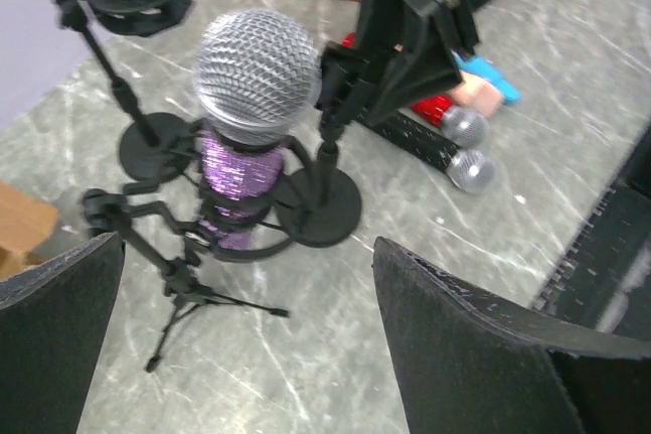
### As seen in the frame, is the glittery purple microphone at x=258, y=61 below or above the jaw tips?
In the frame, the glittery purple microphone at x=258, y=61 is above the jaw tips.

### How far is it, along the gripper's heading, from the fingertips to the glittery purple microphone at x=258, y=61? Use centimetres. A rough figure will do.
Roughly 6 centimetres ahead of the tips.

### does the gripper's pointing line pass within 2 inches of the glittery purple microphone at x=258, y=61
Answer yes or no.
Yes.

